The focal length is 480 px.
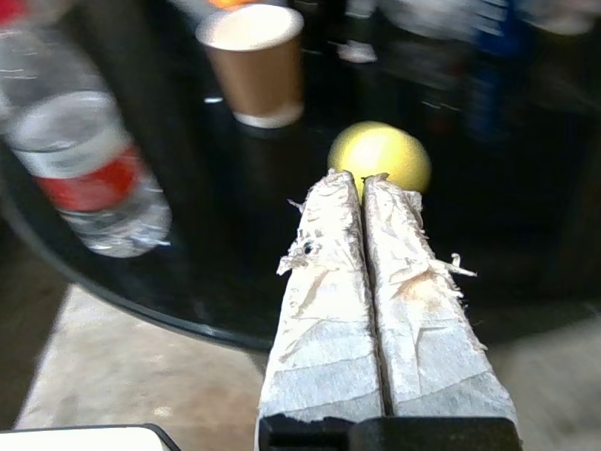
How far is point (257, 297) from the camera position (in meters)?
0.348

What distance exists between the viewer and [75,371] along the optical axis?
822 millimetres

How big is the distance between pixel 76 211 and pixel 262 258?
138 mm

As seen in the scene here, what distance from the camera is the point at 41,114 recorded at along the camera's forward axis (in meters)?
0.291

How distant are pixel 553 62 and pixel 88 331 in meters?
0.834

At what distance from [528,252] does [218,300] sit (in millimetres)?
229

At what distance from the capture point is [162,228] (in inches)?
15.75

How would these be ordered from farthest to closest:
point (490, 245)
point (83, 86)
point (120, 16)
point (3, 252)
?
point (3, 252) → point (120, 16) → point (490, 245) → point (83, 86)

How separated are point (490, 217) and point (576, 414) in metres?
0.464

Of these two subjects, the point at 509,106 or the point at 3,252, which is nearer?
the point at 509,106

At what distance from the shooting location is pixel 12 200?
1.507 feet

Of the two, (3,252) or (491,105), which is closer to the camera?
(491,105)

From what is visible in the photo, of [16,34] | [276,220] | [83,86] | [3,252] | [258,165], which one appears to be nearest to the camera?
[16,34]

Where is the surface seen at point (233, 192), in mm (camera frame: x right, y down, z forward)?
(-60, -29, 426)

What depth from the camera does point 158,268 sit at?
380 mm

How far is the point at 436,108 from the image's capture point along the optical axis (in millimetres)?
462

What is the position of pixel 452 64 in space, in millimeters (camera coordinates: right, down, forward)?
(165, -175, 507)

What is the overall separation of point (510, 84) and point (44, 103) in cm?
41.4

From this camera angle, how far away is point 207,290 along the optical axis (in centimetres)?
35.9

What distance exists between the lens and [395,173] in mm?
342

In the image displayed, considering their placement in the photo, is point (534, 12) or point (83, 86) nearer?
point (83, 86)

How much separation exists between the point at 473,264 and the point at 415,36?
326 mm

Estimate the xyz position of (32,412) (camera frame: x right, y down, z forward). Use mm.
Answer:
(-433, 302, 786)
